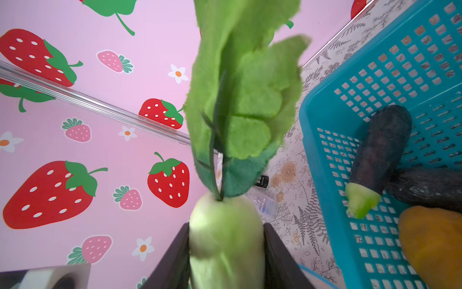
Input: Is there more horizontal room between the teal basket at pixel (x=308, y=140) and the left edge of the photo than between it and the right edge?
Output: yes
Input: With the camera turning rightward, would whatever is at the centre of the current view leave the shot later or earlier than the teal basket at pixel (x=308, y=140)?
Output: earlier
